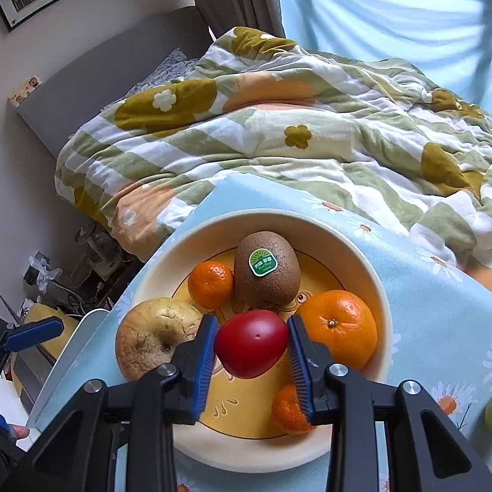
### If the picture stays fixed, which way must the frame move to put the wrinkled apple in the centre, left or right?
Left.

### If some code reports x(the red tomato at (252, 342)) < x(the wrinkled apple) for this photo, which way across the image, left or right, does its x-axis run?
Left.

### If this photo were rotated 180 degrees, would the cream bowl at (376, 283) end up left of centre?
Yes.

